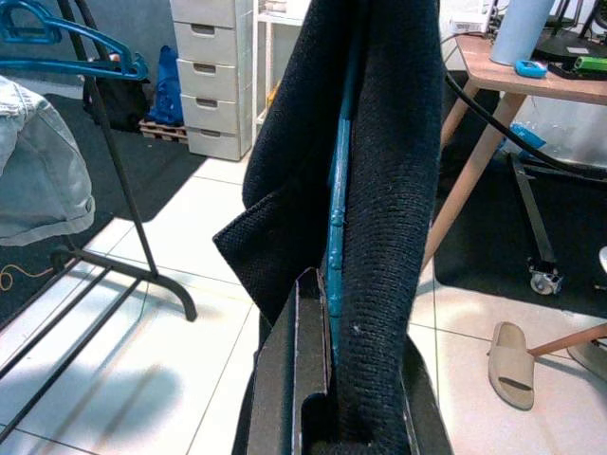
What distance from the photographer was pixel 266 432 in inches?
2.32

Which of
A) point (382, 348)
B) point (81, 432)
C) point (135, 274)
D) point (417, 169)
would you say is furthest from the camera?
point (135, 274)

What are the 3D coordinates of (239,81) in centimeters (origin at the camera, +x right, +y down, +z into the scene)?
(-26.6, -57.1, 151.8)

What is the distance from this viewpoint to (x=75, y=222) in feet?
1.973

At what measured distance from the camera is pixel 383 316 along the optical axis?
6.6 cm

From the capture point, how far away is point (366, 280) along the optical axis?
6.9cm

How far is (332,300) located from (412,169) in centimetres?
3.5

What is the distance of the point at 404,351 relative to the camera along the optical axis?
0.227 feet

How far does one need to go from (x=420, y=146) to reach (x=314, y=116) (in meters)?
0.033

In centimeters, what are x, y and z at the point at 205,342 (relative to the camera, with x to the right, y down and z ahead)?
(-26.7, 30.2, 101.5)

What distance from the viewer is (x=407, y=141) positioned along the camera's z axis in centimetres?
9.1

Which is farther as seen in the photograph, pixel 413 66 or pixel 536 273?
pixel 536 273

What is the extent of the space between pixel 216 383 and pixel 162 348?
0.179 m

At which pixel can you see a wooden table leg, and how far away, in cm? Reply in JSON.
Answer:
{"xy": [473, 164], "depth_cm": 85.6}

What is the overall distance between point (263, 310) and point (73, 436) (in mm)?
948

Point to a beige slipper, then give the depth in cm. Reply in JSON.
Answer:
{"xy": [513, 365], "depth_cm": 99.6}

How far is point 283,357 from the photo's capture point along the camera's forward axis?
7.0 cm

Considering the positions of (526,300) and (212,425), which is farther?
(526,300)

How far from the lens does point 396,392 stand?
6.3cm
